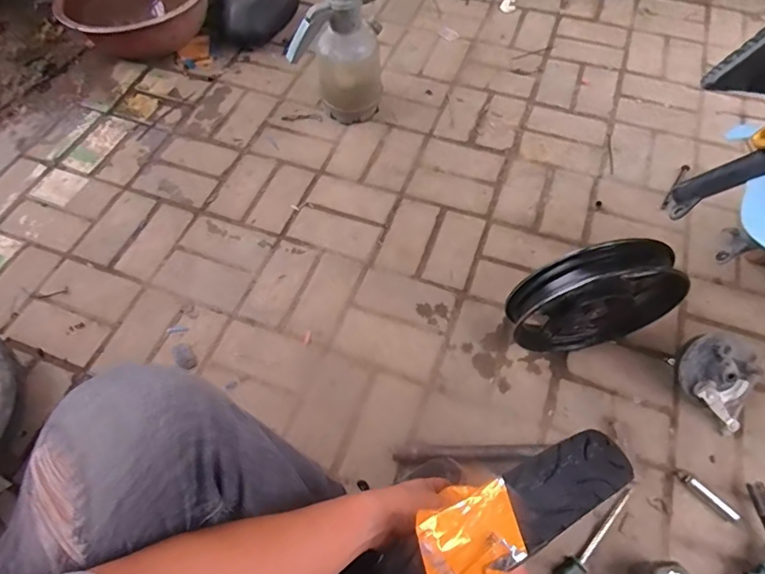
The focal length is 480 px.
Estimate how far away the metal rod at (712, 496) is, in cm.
74.3
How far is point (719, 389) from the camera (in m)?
0.77
